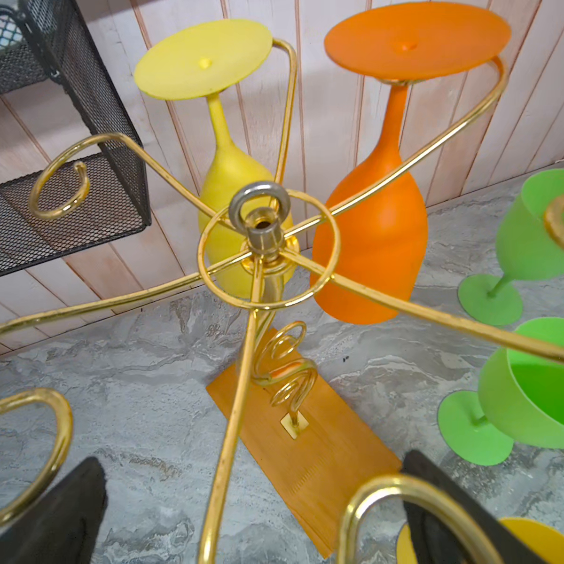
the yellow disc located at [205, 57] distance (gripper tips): 6.9 inches
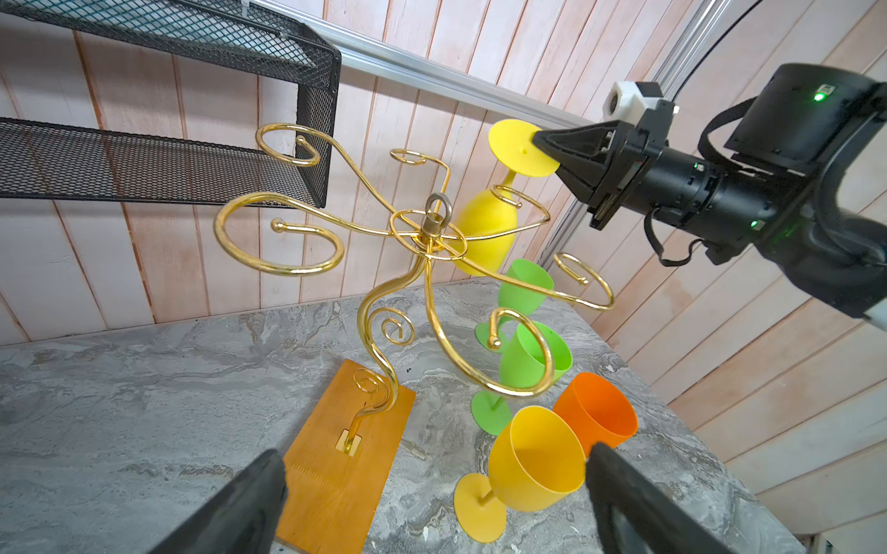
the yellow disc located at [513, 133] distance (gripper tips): 11.3 inches
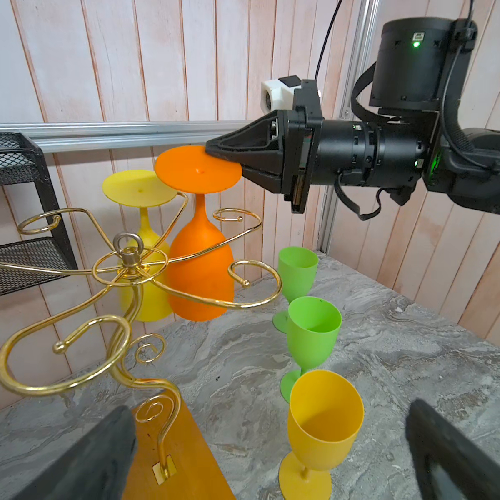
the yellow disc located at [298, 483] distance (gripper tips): 14.9 inches
